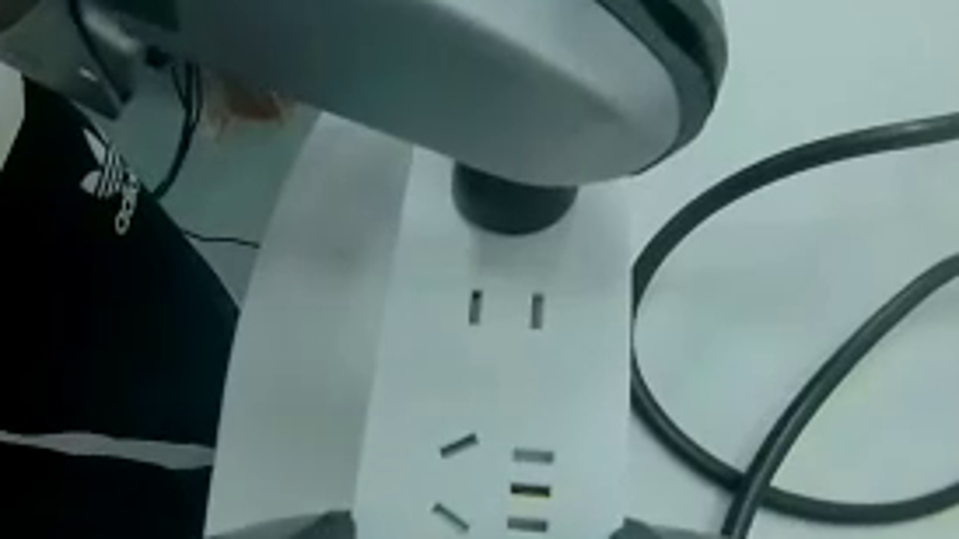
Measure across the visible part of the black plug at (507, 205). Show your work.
Actual size ≈ 2.4 cm
Endpoints: (451, 193), (560, 218)
Apparent size = √((560 − 451)² + (218 − 193)²) = 112 px
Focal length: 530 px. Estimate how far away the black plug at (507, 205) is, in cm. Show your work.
Distance from the camera = focal length × actual size / apparent size = 530 × 2.4 / 112 = 11.4 cm
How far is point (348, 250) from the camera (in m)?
0.16
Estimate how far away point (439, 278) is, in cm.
10.9
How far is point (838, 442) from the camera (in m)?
0.13
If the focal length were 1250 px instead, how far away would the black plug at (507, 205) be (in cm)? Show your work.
Distance from the camera = focal length × actual size / apparent size = 1250 × 2.4 / 112 = 26.8 cm
